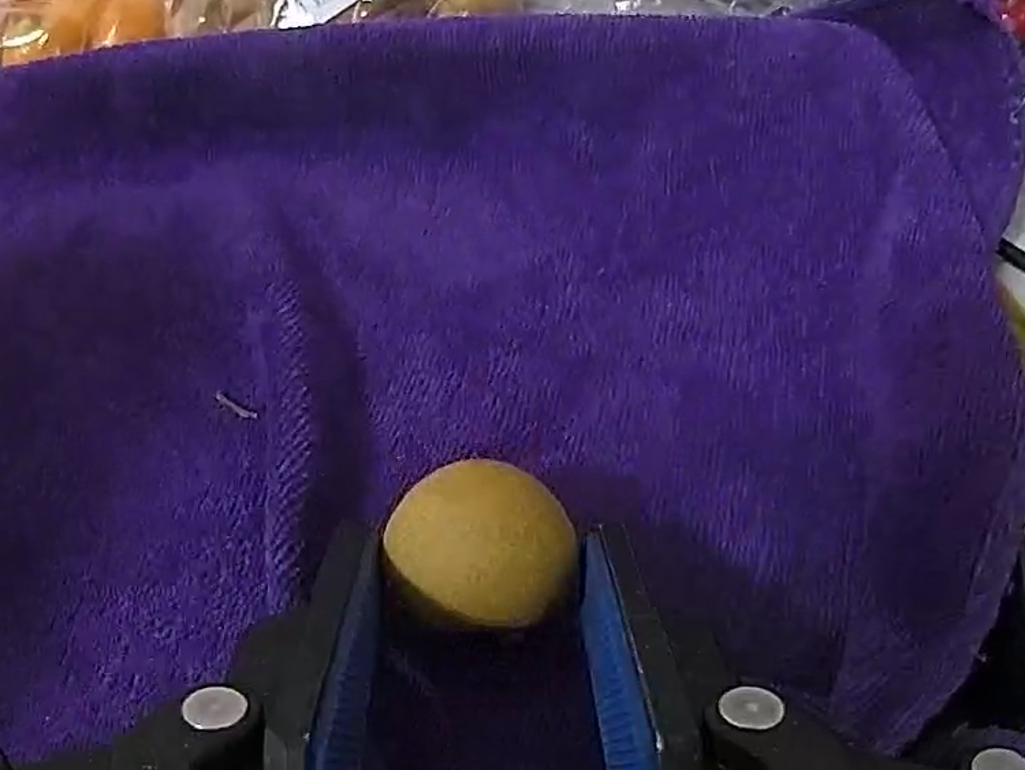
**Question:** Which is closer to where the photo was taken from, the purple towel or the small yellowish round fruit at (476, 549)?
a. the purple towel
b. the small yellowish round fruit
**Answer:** b.

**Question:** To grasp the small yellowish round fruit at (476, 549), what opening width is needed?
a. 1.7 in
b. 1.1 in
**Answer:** b.

